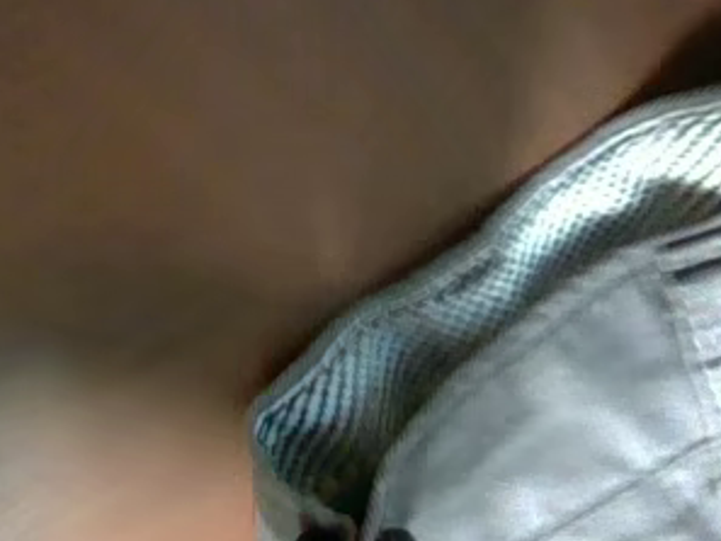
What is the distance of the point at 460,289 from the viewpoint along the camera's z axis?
0.340 feet

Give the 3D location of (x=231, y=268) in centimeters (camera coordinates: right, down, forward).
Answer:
(-1.4, 0.0, 8.7)

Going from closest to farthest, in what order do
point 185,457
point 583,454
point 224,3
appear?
point 224,3
point 185,457
point 583,454

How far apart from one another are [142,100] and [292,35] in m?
0.02

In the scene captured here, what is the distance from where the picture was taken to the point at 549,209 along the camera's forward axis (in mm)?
103

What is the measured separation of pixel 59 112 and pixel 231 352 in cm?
3.5

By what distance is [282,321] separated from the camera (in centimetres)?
9.4

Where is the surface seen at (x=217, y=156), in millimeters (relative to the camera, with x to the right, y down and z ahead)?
(-14, -11, 80)

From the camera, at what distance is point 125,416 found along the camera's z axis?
91 mm

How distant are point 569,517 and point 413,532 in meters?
0.04

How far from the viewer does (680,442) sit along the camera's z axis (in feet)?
0.48

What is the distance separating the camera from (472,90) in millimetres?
92

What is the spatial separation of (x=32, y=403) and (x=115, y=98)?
0.04 metres

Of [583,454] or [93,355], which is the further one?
[583,454]

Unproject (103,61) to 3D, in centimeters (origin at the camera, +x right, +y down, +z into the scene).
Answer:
(-2.3, -1.8, 7.0)

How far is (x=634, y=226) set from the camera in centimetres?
11.3

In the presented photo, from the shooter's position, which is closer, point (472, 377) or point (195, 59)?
point (195, 59)

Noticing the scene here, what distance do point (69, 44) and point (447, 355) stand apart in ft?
0.21

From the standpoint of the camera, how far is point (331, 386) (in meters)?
0.10

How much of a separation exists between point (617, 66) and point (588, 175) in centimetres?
1.4

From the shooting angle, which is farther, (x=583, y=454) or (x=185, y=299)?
(x=583, y=454)

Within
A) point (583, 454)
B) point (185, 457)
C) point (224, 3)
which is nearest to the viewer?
point (224, 3)

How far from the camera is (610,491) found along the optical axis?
0.14 metres
